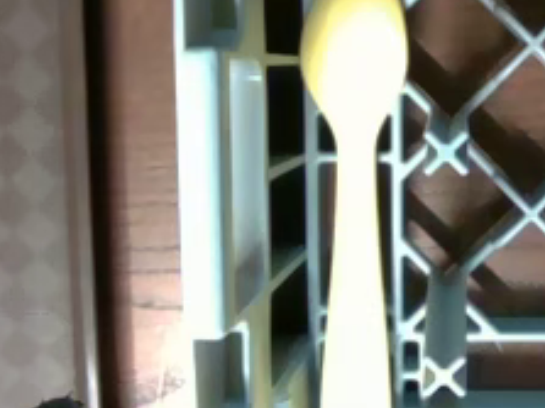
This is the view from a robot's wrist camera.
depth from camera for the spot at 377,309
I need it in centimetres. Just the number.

25.4

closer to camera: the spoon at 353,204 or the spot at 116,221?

spoon at 353,204

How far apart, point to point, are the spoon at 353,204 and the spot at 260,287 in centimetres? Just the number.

5.2

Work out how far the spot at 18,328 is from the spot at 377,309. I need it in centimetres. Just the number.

13.5

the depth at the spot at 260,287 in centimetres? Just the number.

21.5

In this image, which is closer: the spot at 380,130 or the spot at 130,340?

spot at 380,130

